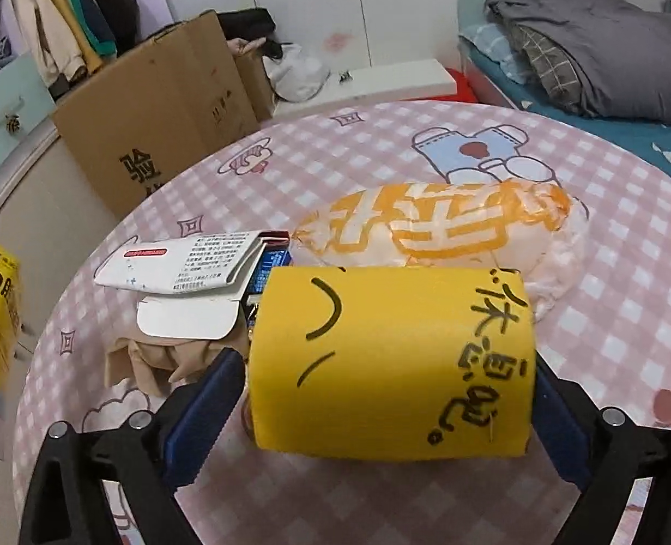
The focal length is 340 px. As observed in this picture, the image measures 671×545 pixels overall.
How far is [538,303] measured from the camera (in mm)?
114

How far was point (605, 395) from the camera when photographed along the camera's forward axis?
97mm

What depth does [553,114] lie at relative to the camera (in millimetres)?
647

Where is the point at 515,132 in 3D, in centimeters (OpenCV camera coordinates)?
(13.3, -10.5, 20.9)

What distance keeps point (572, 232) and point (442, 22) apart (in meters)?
1.340

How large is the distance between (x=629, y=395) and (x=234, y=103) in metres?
0.993

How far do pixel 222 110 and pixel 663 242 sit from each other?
889 mm

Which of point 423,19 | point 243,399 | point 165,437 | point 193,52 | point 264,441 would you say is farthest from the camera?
point 423,19

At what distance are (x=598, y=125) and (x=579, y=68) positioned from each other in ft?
0.518

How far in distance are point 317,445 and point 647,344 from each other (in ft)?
0.480

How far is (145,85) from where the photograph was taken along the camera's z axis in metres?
0.567

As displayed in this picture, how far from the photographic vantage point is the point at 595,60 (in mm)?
499

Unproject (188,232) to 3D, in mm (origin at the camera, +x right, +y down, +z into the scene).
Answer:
(-109, -27, 229)

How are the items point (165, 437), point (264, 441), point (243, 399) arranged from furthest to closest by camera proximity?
point (243, 399) → point (264, 441) → point (165, 437)

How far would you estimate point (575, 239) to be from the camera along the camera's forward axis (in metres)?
0.104

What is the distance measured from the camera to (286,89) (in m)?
1.042

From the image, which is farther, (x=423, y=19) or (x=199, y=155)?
(x=423, y=19)

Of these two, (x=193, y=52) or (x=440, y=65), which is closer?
(x=193, y=52)

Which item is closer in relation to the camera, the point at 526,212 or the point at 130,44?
the point at 526,212

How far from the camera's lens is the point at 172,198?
0.268m

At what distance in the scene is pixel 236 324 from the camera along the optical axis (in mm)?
135

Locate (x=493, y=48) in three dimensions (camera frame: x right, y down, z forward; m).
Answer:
(0.523, -0.773, 0.873)

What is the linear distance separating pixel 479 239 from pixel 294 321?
0.227 ft
